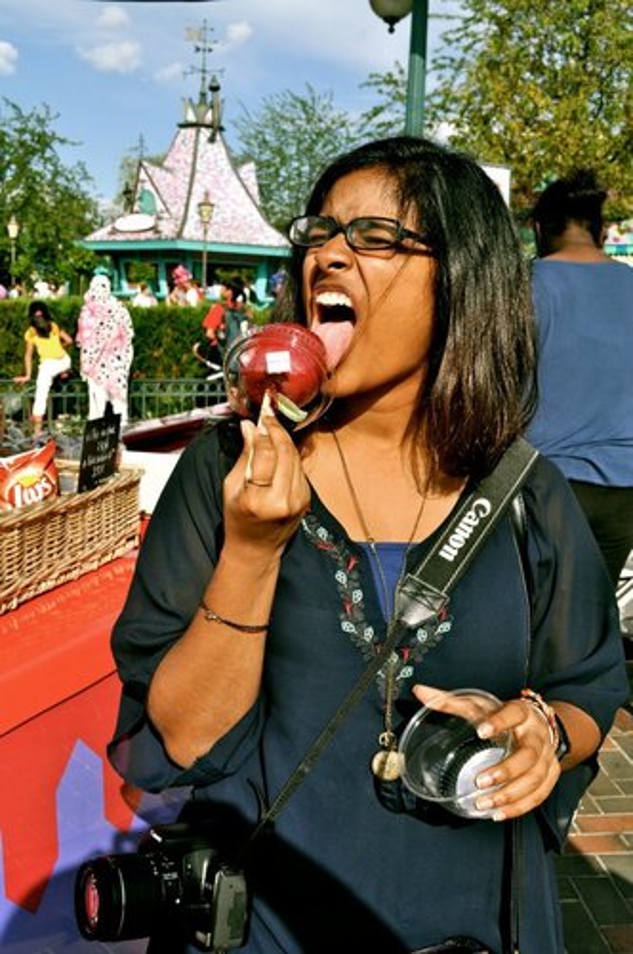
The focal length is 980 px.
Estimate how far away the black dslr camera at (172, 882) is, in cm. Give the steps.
Edge pixels: (74, 889), (247, 889)
Actual size ≈ 24.5 cm
Size in the image = 247 − 74 = 173 px
Distance = focal length × actual size / size in the image = 980 × 24.5 / 173 = 138.8 cm
